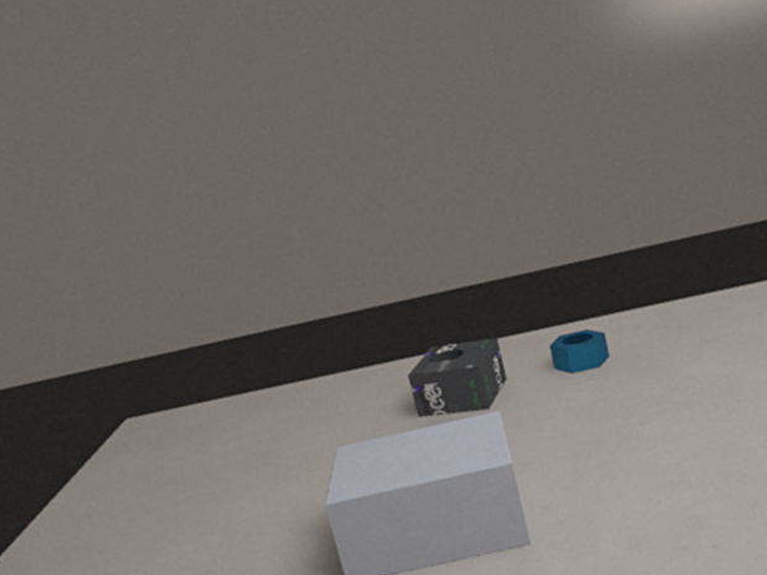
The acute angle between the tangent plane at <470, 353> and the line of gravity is 89°.
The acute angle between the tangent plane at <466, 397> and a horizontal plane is 90°.
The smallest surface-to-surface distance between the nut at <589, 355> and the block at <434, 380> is 38 mm.
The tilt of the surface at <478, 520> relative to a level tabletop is 90°.
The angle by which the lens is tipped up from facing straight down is 78°.
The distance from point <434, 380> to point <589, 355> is 122 mm.
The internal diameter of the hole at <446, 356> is 28 mm.
